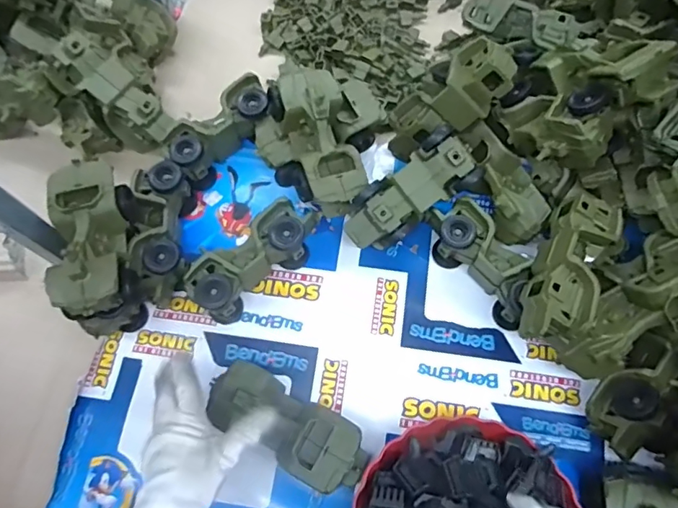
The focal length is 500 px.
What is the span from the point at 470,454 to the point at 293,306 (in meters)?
0.281

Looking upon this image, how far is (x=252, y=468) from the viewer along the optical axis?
599 millimetres

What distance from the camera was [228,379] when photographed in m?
0.563

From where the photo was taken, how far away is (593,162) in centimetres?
59.4

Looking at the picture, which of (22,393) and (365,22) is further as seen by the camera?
(365,22)

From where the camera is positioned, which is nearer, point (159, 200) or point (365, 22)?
point (159, 200)

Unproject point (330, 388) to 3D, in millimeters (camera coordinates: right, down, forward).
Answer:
(-10, 168, 625)

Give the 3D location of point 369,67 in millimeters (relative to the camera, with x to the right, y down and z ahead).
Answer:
(47, -284, 767)

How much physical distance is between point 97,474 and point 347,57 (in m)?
0.667

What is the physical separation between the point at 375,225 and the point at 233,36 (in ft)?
1.435

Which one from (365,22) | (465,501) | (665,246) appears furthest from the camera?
(365,22)

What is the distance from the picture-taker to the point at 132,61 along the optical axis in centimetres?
75.8

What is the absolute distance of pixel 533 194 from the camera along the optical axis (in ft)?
2.066

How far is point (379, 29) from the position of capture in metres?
0.808

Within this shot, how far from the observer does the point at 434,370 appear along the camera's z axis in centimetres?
63.1

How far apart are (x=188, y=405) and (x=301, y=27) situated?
2.029 ft

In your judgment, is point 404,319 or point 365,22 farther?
point 365,22

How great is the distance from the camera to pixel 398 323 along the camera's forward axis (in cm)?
65.3

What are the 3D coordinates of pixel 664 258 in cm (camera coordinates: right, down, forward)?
(37.4, 0.5, 57.6)

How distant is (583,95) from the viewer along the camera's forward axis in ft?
1.924

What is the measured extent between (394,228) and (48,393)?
19.11 inches

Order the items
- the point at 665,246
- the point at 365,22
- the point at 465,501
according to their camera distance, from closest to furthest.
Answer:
the point at 465,501, the point at 665,246, the point at 365,22

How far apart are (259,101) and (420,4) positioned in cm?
35.1
